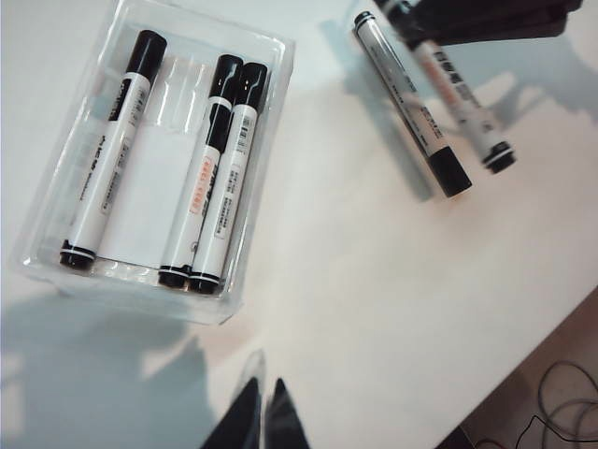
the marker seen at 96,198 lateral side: left
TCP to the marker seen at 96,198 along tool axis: 12.9 cm
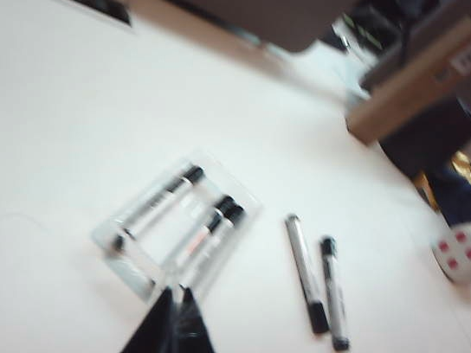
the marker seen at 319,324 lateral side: right
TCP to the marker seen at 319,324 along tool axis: 20.5 cm
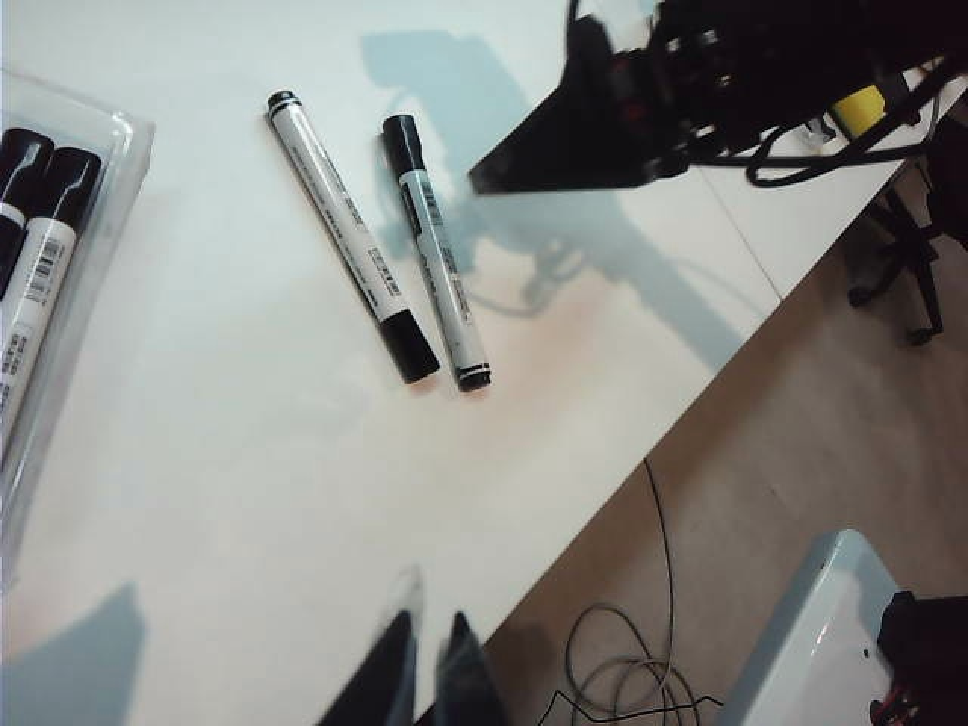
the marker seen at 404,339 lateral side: left
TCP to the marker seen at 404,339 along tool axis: 21.0 cm
